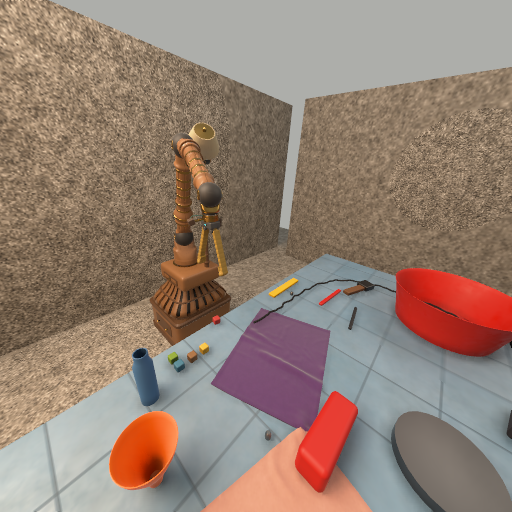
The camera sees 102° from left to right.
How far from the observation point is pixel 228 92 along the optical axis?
2.35m

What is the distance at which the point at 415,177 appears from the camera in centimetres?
228.9

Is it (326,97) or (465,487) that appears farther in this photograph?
(326,97)

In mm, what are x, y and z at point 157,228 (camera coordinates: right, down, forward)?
(-1066, -298, 2235)

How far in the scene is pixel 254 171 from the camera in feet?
9.96

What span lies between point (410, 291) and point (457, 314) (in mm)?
271

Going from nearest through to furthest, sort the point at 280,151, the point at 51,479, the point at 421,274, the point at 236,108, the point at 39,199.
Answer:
the point at 51,479
the point at 421,274
the point at 39,199
the point at 236,108
the point at 280,151

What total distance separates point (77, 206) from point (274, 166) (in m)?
2.62

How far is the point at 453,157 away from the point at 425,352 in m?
2.13

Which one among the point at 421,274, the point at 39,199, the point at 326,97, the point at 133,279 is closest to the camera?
the point at 421,274

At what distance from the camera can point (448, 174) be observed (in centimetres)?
211.1

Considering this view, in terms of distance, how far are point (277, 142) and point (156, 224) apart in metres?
2.23

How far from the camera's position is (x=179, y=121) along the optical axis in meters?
2.06

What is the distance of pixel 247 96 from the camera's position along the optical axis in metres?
2.55

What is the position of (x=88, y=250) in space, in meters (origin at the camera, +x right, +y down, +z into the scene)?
(-1.491, -0.049, 1.837)

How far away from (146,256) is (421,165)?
123.42 inches

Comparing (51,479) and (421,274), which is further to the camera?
(421,274)

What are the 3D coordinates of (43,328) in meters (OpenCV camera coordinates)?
(-1.826, 0.623, 1.774)

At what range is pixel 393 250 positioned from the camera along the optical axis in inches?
103.22

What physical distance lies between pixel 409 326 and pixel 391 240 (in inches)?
71.35

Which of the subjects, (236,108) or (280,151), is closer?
(236,108)

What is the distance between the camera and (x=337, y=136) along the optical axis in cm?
269.9

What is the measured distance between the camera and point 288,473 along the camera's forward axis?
576 mm
